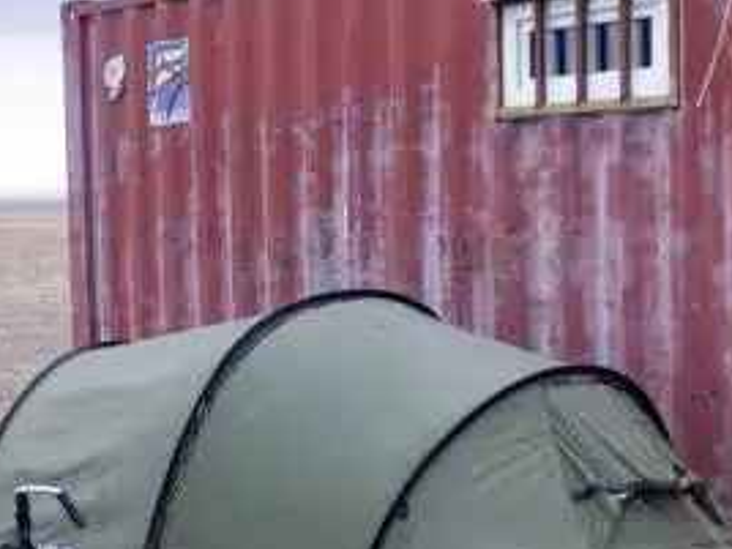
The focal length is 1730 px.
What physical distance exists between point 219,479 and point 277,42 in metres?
3.46

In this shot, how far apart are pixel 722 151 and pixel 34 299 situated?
2034cm

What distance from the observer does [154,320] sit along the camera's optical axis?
10.5m

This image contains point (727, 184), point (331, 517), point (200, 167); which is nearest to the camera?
point (331, 517)

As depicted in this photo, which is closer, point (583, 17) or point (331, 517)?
point (331, 517)

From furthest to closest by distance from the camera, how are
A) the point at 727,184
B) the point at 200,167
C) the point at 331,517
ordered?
the point at 200,167 → the point at 727,184 → the point at 331,517

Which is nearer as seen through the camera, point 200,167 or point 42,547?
point 42,547

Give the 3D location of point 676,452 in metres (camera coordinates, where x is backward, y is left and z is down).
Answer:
(-7.44, -1.32, 0.76)

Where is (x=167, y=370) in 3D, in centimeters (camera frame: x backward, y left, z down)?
(-724, 83, 40)

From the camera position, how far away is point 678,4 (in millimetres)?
7582

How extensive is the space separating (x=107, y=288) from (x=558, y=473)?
203 inches

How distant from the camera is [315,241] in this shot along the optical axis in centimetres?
939

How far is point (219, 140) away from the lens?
32.4 feet

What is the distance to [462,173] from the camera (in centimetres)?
856

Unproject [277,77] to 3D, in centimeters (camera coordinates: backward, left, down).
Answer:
(-949, 49, -108)

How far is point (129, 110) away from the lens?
1051 cm

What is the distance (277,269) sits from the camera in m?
9.59

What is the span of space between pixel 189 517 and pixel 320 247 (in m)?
2.91

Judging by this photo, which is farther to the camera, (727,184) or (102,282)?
(102,282)

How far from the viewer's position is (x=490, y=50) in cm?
836

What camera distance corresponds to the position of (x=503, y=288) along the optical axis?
8.44 m

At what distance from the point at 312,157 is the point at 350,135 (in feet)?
1.02

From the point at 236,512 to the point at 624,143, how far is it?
2585 mm
